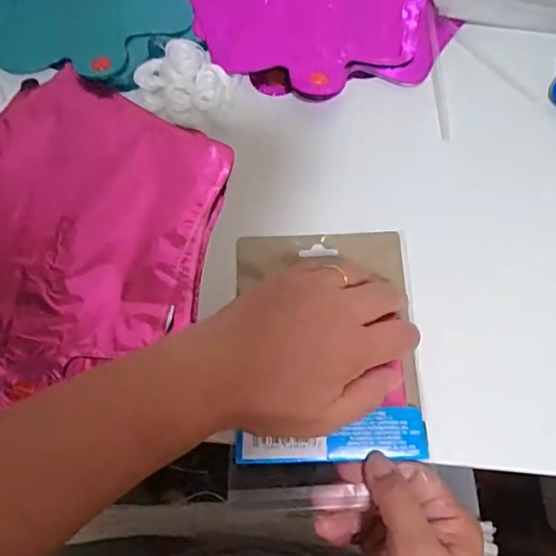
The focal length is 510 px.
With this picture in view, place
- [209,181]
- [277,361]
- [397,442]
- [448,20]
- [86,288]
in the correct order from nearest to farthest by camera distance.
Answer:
1. [277,361]
2. [397,442]
3. [86,288]
4. [209,181]
5. [448,20]

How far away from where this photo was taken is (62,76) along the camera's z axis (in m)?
0.41

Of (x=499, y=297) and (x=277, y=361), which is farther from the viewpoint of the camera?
(x=499, y=297)

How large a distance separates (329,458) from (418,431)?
0.06 m

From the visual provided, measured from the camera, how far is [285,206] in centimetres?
39.7

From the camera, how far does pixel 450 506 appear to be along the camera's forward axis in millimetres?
278

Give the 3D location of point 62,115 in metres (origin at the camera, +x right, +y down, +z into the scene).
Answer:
(-0.170, -0.129, 0.400)

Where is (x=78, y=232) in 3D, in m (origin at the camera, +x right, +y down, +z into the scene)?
(-0.141, -0.032, 0.357)

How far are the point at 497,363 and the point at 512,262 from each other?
82mm

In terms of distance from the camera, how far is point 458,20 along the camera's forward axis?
418mm

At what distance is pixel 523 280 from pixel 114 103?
353 millimetres

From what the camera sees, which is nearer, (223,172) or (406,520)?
(406,520)

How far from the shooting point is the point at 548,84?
398 mm

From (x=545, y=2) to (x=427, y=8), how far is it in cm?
10.2

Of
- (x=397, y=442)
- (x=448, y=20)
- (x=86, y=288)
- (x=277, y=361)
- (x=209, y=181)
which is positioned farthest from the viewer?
(x=448, y=20)

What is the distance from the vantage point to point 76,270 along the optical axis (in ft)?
1.13

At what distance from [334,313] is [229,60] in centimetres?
25.5

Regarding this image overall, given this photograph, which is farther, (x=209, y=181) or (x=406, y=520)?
(x=209, y=181)

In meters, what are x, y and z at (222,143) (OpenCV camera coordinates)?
(-0.042, -0.103, 0.387)

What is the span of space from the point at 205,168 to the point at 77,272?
0.389ft

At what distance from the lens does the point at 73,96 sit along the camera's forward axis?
15.92 inches

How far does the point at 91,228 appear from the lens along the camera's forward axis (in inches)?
14.08

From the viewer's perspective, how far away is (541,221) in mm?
392
